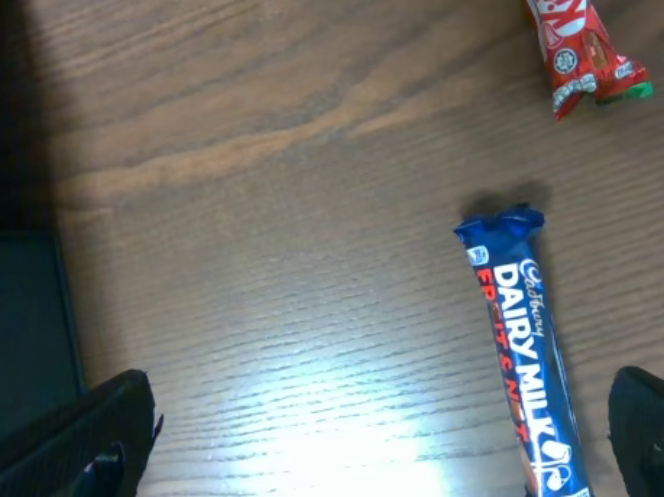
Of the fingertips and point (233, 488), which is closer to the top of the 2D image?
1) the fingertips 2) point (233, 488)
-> 1) the fingertips
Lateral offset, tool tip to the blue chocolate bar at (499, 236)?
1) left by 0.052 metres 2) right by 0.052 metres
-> 2) right by 0.052 metres
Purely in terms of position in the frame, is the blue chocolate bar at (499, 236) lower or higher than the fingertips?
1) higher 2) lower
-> 1) higher
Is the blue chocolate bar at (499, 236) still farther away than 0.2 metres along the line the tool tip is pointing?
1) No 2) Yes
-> 1) No
